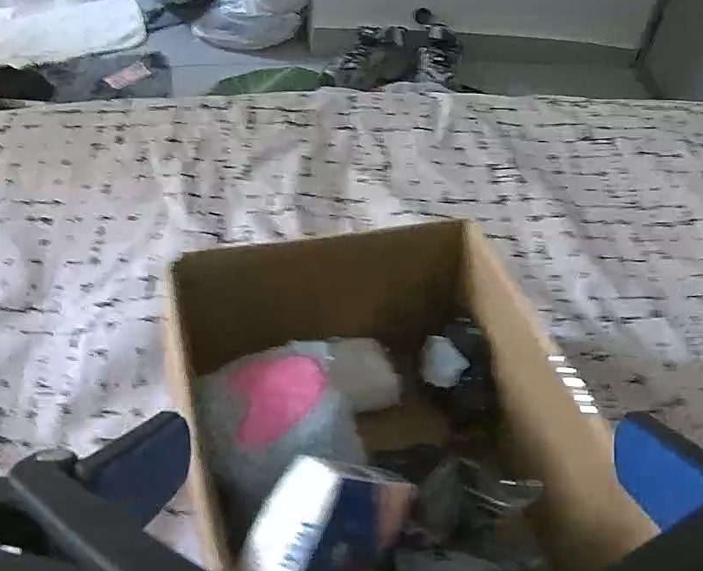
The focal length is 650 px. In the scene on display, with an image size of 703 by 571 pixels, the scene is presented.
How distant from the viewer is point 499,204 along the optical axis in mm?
493

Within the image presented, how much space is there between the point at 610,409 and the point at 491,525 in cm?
13.0

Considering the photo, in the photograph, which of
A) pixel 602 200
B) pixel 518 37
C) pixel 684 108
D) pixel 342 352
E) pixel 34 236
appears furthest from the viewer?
pixel 518 37

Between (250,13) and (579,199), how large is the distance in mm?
1158

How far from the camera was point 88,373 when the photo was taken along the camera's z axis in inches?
14.12

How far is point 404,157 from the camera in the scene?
517 mm

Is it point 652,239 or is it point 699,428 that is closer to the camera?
point 699,428

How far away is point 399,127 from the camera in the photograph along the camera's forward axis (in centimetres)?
53.9

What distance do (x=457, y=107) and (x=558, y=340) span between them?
262 mm

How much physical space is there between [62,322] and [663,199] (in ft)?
1.59

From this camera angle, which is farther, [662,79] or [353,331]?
[662,79]

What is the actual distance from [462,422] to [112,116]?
38.2cm

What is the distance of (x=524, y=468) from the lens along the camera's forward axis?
30.7 cm

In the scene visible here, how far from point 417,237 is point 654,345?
20.7 cm

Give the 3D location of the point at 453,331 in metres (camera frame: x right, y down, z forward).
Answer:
(0.052, 0.024, 0.331)

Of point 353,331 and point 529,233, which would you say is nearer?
point 353,331

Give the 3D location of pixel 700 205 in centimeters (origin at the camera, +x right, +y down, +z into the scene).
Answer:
(30.9, -7.0, 51.3)

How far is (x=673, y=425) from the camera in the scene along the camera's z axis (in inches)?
14.00

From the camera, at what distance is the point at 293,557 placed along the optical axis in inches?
7.69

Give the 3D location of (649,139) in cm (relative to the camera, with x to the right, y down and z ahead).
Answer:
(28.3, -13.9, 56.1)

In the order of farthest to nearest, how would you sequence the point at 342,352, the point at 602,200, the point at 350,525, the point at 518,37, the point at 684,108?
1. the point at 518,37
2. the point at 684,108
3. the point at 602,200
4. the point at 342,352
5. the point at 350,525

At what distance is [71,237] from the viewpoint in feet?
1.42

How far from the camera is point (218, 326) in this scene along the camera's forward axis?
1.066 ft
